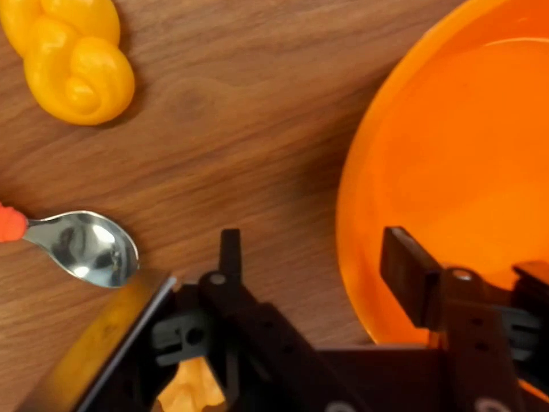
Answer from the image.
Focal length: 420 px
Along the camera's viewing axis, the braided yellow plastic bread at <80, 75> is 14.4 centimeters out.
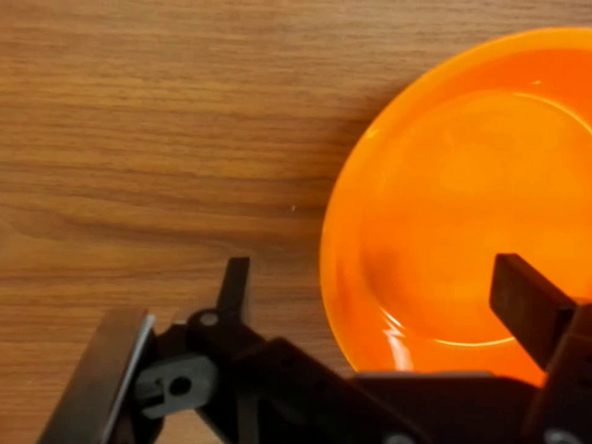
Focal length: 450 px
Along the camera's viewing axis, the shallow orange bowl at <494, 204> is 21.4 centimeters out.
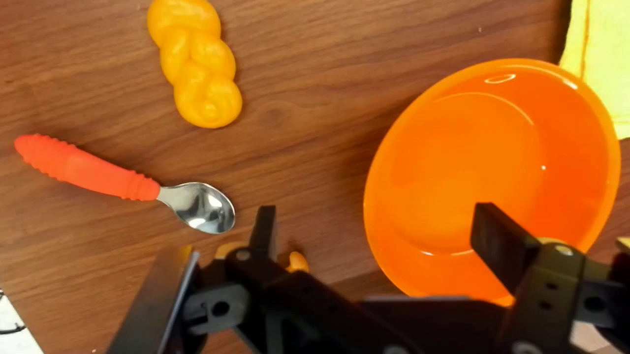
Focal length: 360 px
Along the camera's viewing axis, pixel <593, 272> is 11.4 centimeters out.
